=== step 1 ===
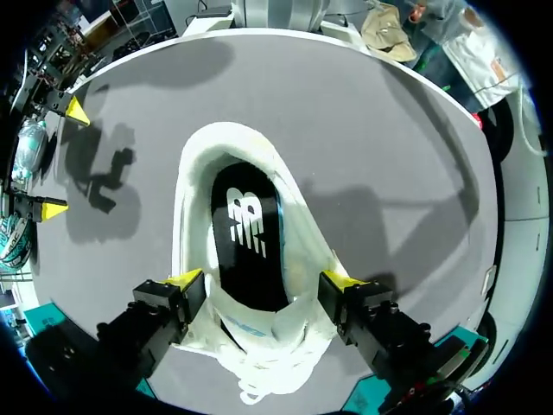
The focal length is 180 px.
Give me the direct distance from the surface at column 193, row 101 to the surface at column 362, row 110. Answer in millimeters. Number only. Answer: 240
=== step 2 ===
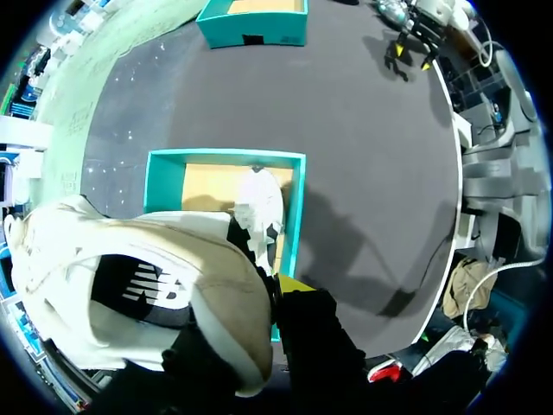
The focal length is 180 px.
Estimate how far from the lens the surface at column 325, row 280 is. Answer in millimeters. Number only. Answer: 432
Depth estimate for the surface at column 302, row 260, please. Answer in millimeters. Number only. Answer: 432
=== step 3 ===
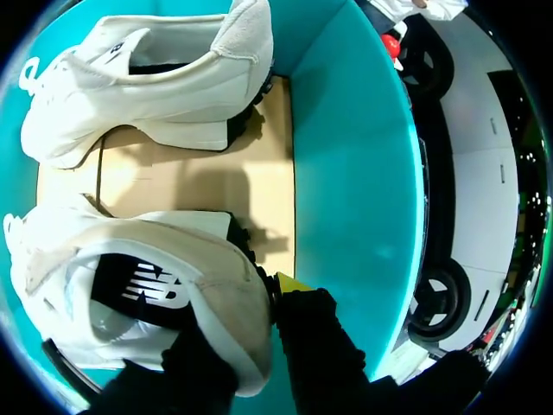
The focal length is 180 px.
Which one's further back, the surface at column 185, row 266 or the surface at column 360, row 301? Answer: surface at column 360, row 301
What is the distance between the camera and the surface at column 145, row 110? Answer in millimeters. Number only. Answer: 82
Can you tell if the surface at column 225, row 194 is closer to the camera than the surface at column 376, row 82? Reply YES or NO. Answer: NO
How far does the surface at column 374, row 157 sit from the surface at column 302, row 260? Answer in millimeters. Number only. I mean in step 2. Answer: 324
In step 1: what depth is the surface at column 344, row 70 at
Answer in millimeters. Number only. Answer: 223
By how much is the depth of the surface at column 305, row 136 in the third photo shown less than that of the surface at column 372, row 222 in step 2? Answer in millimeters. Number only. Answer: 250
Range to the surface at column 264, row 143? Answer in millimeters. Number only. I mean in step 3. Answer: 180
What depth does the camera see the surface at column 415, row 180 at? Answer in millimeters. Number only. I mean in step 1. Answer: 211
